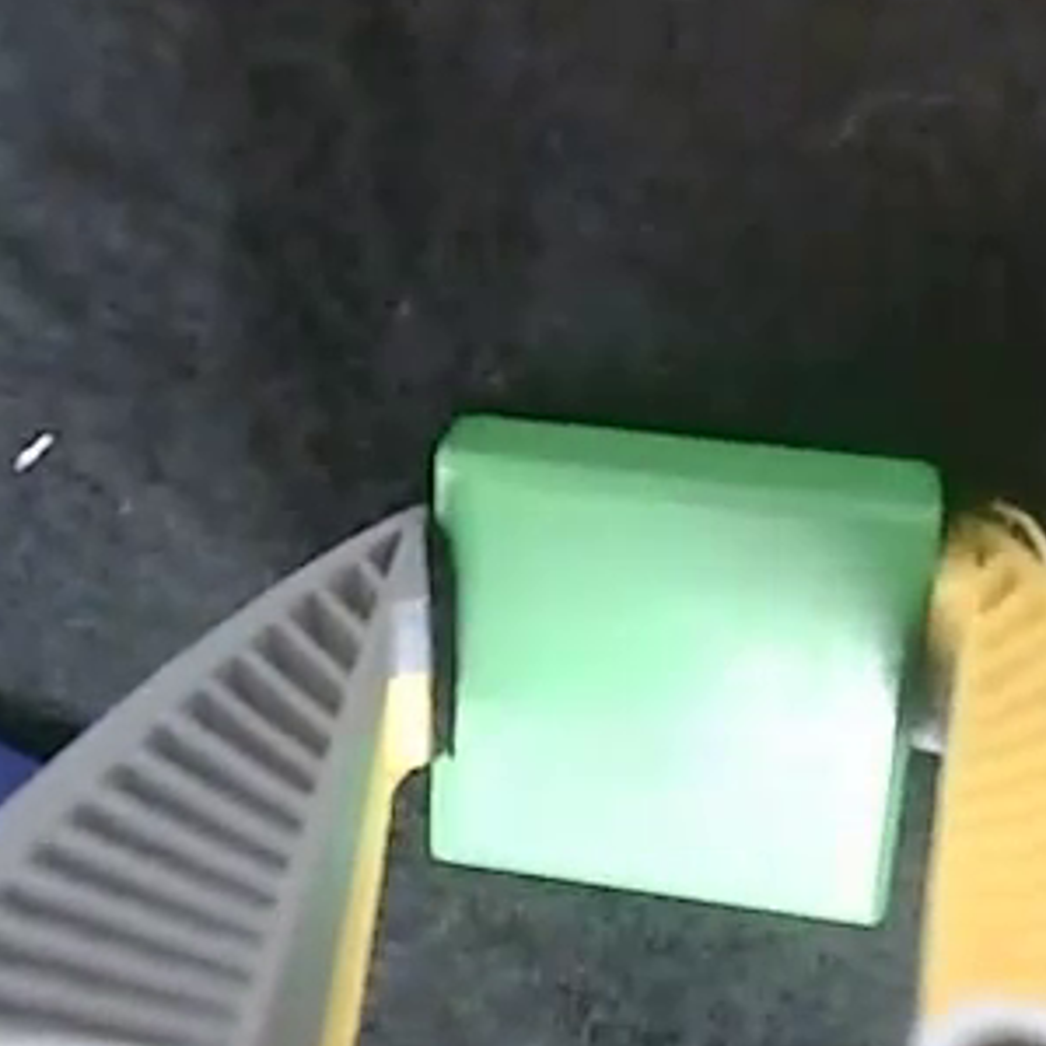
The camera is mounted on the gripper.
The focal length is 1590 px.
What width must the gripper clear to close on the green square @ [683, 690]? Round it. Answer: 4 centimeters.
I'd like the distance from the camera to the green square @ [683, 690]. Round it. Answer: 13 centimeters.
